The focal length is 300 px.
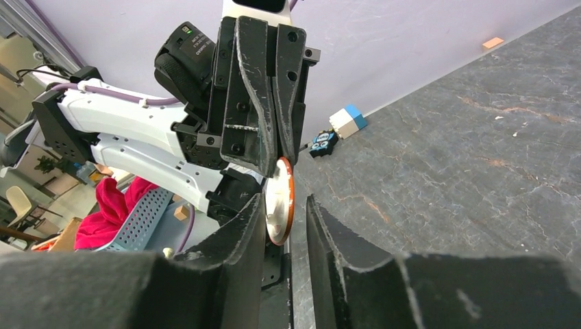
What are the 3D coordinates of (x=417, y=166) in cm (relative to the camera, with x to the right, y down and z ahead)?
(20.8, 0.1, 47.7)

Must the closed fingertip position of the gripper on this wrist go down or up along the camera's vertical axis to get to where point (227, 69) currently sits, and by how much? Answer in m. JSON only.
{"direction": "up", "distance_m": 0.086}

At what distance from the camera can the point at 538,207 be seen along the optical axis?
335 mm

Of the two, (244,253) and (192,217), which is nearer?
(244,253)

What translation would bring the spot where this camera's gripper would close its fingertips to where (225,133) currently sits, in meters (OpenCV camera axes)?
(-0.044, -0.040, 0.064)

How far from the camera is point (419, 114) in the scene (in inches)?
22.14

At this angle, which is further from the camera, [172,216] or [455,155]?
[172,216]

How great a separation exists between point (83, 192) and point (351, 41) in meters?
5.014

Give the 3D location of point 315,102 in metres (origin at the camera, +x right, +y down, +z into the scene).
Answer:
(0.065, -0.154, 0.726)

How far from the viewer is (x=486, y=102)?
490 millimetres

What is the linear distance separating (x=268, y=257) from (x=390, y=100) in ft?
1.575

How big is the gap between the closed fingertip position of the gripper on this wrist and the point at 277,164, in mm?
18

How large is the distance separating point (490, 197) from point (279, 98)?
1.100 ft

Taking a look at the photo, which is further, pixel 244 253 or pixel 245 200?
pixel 245 200

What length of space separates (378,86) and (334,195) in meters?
0.322

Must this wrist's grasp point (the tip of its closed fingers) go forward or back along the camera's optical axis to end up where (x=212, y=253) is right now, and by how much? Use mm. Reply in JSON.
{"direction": "back", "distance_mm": 74}

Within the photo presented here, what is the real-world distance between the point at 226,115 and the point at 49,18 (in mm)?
641

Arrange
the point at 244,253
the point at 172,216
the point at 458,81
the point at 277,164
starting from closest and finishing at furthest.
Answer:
the point at 244,253 → the point at 277,164 → the point at 458,81 → the point at 172,216

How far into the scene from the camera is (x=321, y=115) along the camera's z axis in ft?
2.454

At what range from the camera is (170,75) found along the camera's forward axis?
27.0 centimetres

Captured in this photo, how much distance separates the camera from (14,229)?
3.970 metres

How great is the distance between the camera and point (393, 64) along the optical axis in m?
0.673

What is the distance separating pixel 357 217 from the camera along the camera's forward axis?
1.542 ft

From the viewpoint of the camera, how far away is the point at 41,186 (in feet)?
14.535

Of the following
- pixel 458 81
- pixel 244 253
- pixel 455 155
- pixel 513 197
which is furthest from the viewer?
pixel 458 81

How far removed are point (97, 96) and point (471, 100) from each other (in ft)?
1.912

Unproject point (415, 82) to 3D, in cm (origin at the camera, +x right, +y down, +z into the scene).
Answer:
(30.0, -19.6, 69.8)
